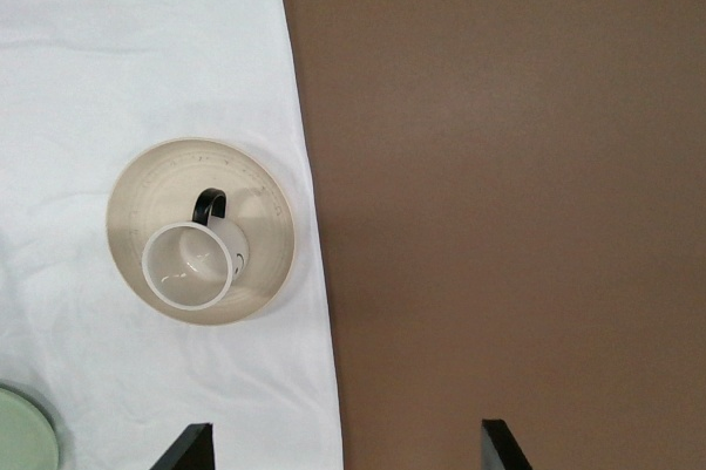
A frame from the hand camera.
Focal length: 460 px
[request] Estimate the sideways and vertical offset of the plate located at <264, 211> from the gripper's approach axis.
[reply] 12.2 cm left, then 7.8 cm up.
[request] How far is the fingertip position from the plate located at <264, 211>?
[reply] 42.1 cm.
